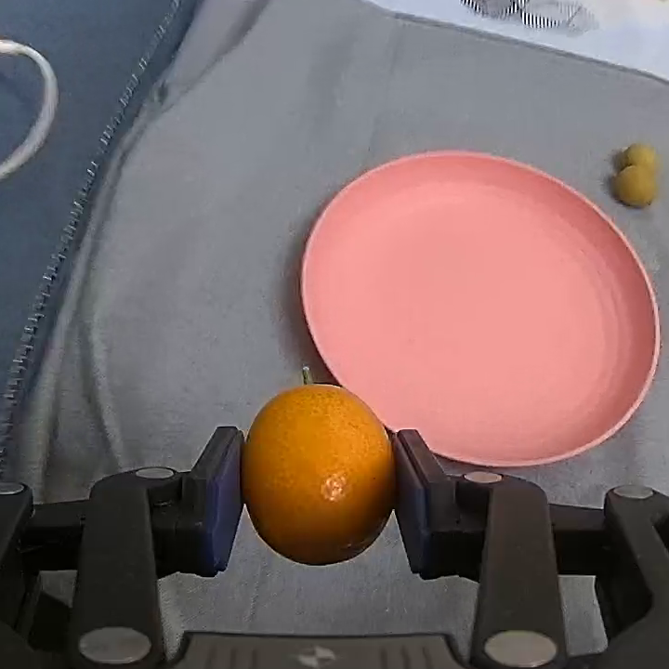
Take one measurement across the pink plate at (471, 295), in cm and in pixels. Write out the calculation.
Actual size: about 20.0 cm
Edge pixels: (318, 221), (645, 394)
Size in pixels = sqrt((645 - 318)^2 + (394 - 221)^2) = 370 px
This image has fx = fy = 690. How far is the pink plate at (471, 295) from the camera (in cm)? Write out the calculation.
Depth = focal length * actual size / size in pixels = 690 * 20.0 / 370 = 37.3 cm
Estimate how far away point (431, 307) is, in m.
0.375
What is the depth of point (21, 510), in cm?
8.7
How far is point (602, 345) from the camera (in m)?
0.363
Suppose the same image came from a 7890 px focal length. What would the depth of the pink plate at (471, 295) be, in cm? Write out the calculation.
Depth = focal length * actual size / size in pixels = 7890 * 20.0 / 370 = 426.5 cm
